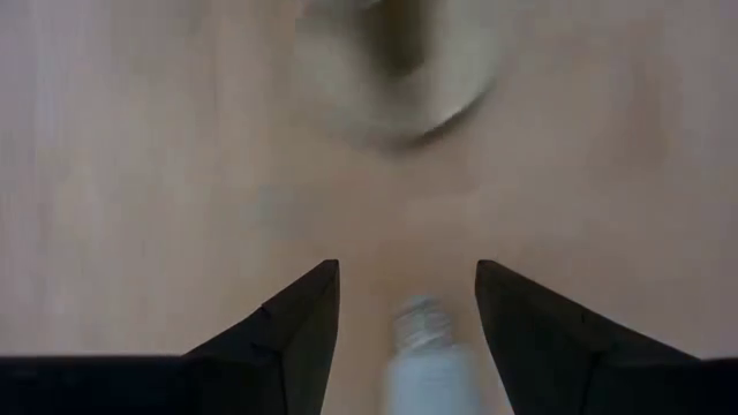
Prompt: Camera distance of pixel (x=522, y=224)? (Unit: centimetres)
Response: 17.6

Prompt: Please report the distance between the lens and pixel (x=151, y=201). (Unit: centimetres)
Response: 21.1

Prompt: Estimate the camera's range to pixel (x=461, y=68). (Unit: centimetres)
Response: 18.7

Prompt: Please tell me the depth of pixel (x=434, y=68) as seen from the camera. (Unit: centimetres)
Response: 18.9

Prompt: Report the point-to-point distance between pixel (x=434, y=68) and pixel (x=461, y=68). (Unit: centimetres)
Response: 1.4

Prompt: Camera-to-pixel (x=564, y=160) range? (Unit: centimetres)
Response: 17.5

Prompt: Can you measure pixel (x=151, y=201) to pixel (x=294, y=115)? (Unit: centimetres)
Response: 9.6

